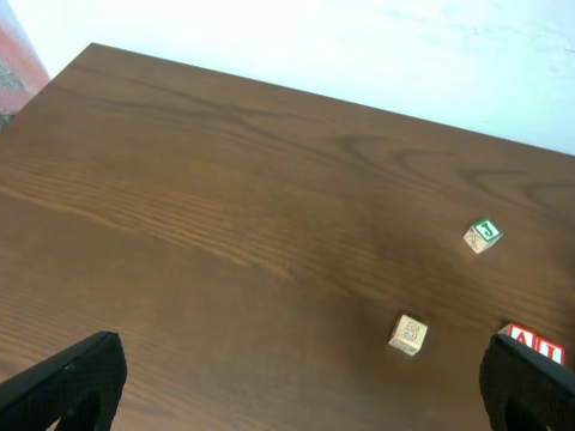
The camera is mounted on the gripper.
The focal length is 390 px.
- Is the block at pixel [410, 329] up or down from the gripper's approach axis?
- Down.
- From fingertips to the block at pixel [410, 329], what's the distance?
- 0.366 m.
